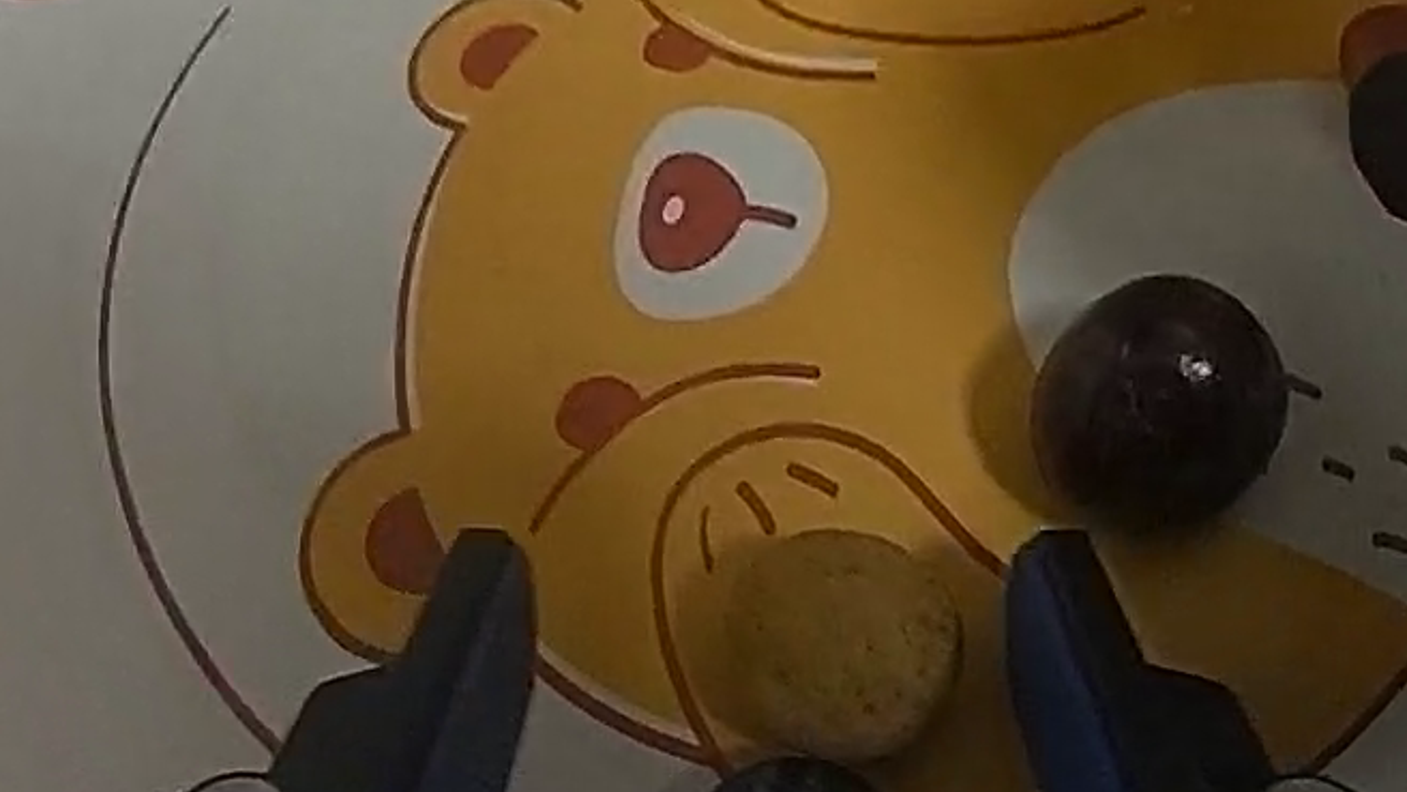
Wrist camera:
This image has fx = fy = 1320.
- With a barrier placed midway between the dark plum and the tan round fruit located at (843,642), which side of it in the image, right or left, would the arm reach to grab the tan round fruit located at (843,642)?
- Left
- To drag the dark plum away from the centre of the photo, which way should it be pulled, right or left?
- Right
